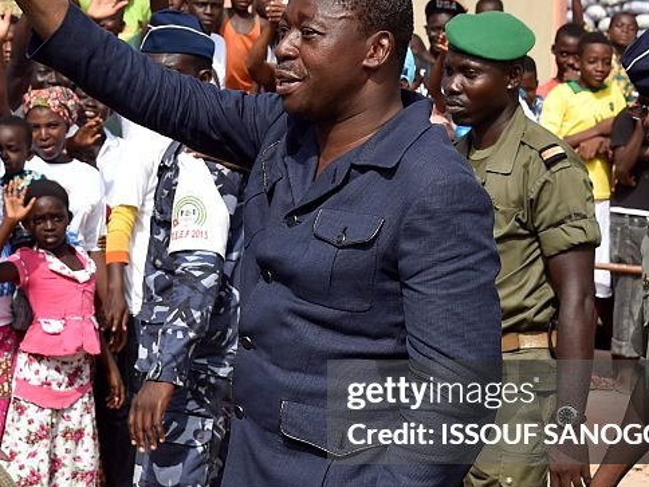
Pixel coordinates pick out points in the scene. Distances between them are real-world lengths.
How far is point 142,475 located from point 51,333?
1332 millimetres

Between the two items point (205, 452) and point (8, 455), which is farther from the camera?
point (8, 455)

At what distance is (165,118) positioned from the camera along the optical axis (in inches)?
129

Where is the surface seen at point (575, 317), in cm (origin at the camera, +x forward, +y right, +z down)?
(470, 79, 23)

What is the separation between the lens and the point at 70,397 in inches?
247

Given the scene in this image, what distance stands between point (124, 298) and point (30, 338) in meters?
0.44

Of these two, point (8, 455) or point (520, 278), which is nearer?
point (520, 278)

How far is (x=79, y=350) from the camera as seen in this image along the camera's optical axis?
20.5 feet

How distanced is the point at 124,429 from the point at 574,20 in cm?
709

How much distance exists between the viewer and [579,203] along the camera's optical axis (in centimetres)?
478

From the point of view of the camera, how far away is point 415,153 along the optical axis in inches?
116

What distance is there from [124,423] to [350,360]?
422cm

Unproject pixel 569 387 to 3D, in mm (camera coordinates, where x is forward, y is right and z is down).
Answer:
(4659, 761, 449)

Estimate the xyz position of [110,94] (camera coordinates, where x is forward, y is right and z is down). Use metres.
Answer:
(3.20, -0.47, -0.33)

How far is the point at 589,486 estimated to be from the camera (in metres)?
4.29

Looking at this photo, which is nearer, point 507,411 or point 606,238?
point 507,411

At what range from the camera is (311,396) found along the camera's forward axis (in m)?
2.91

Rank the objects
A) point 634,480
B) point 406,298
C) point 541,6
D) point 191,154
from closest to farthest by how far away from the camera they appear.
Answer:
1. point 406,298
2. point 191,154
3. point 634,480
4. point 541,6

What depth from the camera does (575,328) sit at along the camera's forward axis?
468cm

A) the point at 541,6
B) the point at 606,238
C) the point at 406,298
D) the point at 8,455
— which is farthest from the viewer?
the point at 541,6

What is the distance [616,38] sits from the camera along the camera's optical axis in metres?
12.5

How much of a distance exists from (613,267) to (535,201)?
159 inches

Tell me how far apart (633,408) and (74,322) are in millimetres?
2812
